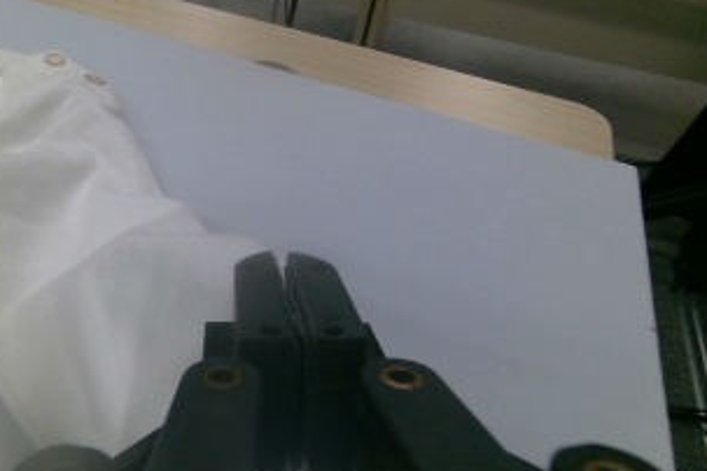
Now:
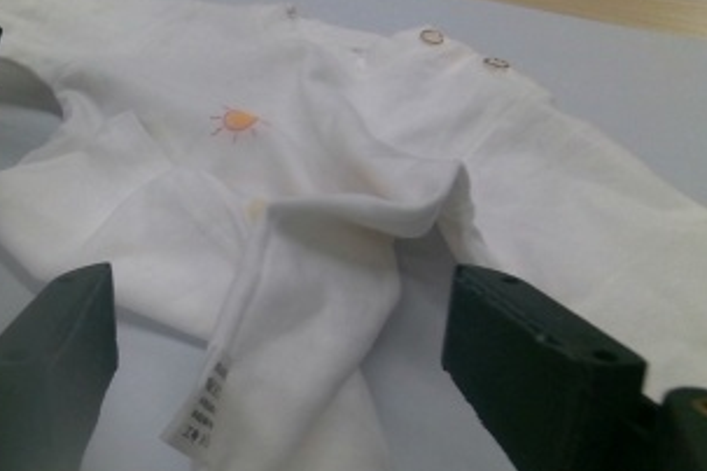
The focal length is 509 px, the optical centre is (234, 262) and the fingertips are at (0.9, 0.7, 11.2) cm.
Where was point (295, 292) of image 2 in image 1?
out of view
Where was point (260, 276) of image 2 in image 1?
out of view
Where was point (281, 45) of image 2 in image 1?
out of view
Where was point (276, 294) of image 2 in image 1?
out of view
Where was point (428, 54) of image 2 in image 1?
[47, 74]
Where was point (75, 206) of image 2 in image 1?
out of view
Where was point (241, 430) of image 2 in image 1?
out of view
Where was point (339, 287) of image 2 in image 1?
out of view
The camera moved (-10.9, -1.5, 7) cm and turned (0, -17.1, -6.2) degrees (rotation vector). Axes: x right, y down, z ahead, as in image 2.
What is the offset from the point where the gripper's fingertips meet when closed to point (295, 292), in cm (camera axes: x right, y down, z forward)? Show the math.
Match in image 1: out of view, so can't triangulate
Estimated depth ~ 14.3 cm
Right of the camera = (x - centre x) * depth / focal length = (295 - 234) * 14.3 / 509 = 1.7 cm
Down from the camera = (y - centre y) * depth / focal length = (292 - 262) * 14.3 / 509 = 0.8 cm
From the fingertips = (right, down, depth) - fingertips = (1.7, 0.8, 14.3) - (0.9, 0.7, 11.2) = (0.8, 0.1, 3.1) cm
Would closing now pinch that exact spot? no
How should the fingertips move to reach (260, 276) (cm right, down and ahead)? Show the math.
Match in image 1: out of view, so can't triangulate
Estimated depth ~ 13.9 cm
Right of the camera = (x - centre x) * depth / focal length = (260 - 234) * 13.9 / 509 = 0.7 cm
Down from the camera = (y - centre y) * depth / focal length = (276 - 262) * 13.9 / 509 = 0.4 cm
From the fingertips = (right, down, depth) - fingertips = (0.7, 0.4, 13.9) - (0.9, 0.7, 11.2) = (-0.2, -0.3, 2.7) cm
Would closing now pinch that exact spot? no
